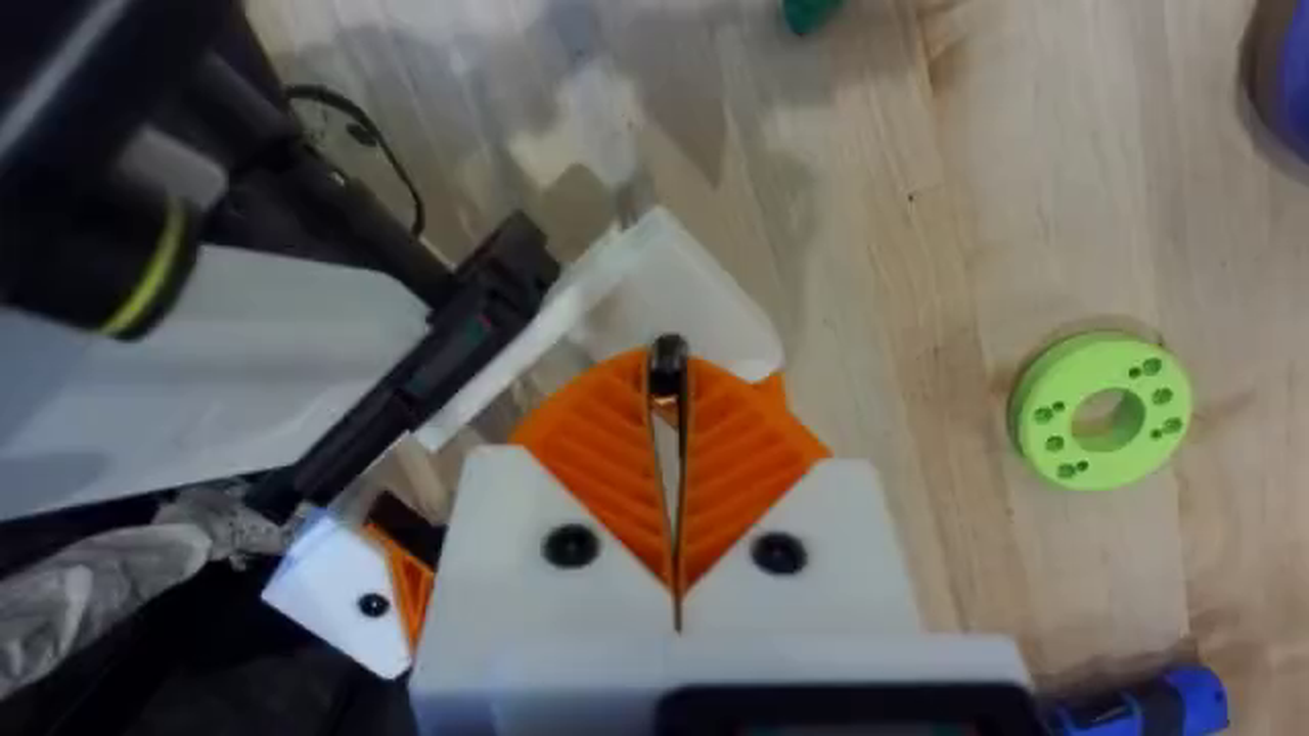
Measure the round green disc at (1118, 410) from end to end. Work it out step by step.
True span: about 9.2 cm
Edges: (1009, 410), (1191, 410)
Span in the image = 1191 - 1009 = 182 px
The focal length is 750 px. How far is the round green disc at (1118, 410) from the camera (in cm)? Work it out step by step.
Distance from the camera = focal length * true span / span in the image = 750 * 9.2 / 182 = 37.9 cm
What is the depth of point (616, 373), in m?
0.185
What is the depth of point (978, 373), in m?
0.402
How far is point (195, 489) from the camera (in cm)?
144.4
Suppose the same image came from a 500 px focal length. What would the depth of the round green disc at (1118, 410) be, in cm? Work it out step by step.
Distance from the camera = focal length * true span / span in the image = 500 * 9.2 / 182 = 25.3 cm
